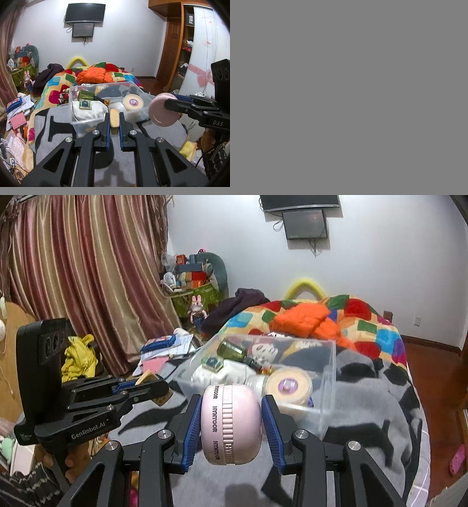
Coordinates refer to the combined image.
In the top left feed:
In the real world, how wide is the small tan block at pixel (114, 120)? 1.1 cm
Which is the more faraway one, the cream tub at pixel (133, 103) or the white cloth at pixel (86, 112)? the cream tub
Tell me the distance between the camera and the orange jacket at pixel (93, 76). 52.2 cm
